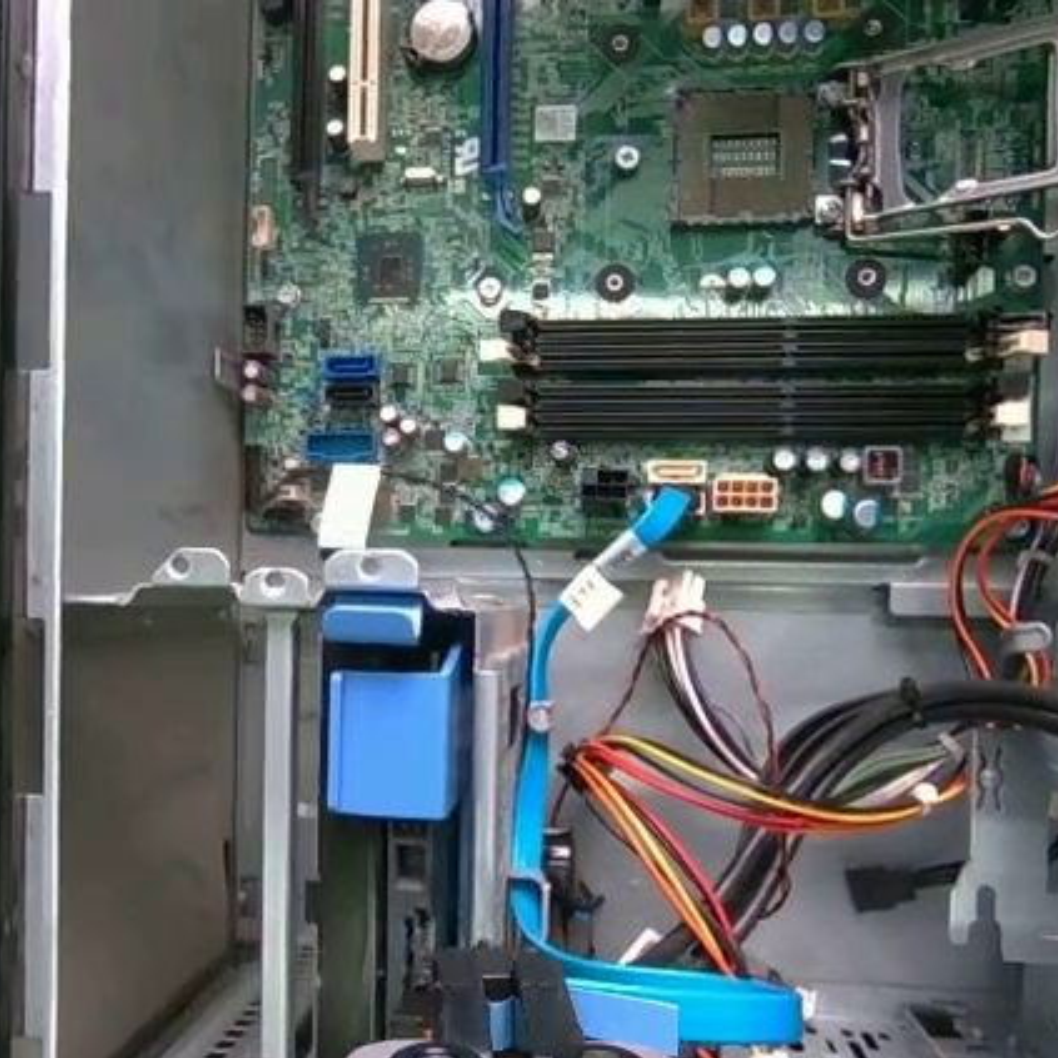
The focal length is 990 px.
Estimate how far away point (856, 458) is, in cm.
28.9
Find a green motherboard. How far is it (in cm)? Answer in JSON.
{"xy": [556, 168], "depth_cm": 31.1}
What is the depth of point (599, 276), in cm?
30.8
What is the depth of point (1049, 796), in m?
0.25
